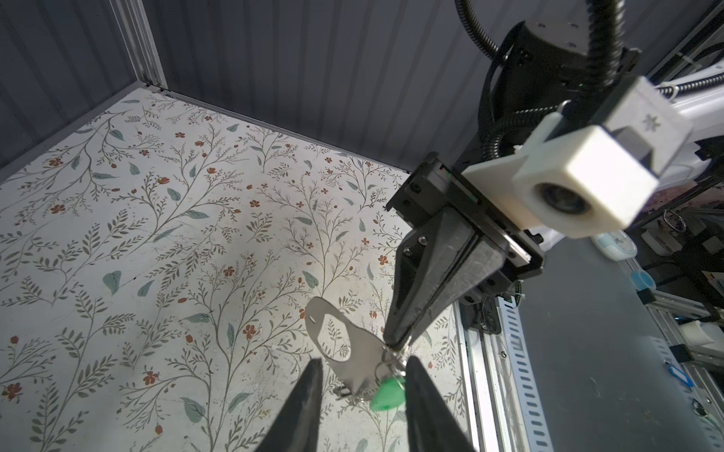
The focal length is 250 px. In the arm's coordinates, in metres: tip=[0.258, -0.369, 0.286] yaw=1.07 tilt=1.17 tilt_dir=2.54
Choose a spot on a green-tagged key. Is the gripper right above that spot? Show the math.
Green-tagged key: pixel (388, 399)
Going straight down, the gripper lands at: (305, 428)
Offset right in the picture ≈ 0.029 m
Offset up in the picture ≈ -0.001 m
Picture right, in the arm's axes = (cos(yaw), sin(yaw)) = (cos(1.07), sin(1.07)) = (0.480, 0.877)
Picture up, in the arm's axes = (-sin(yaw), cos(yaw)) = (-0.877, 0.480)
Move = offset right × picture right + offset up × picture up = 0.029 × (0.480, 0.877) + (-0.001) × (-0.877, 0.480) = (0.015, 0.025) m
Goal = tip + move = (0.258, -0.369) + (0.015, 0.025) = (0.273, -0.344) m
Length of the move = √(0.015² + 0.025²) = 0.029 m
Lined up (within 0.02 m)? 0.029 ≥ 0.02, so no
